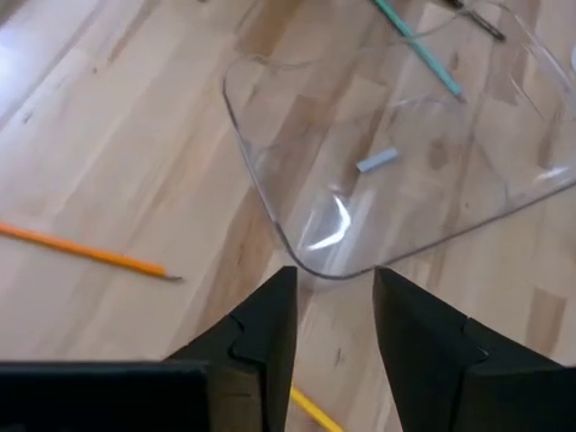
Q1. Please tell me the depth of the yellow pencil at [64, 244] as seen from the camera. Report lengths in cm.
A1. 32.3 cm

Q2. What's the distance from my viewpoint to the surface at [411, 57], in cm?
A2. 42.6 cm

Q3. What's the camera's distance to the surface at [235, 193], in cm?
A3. 35.2 cm

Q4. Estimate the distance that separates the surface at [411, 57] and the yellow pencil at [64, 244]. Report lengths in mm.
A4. 390 mm

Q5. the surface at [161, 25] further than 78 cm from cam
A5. no

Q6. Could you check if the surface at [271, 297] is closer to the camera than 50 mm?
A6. no

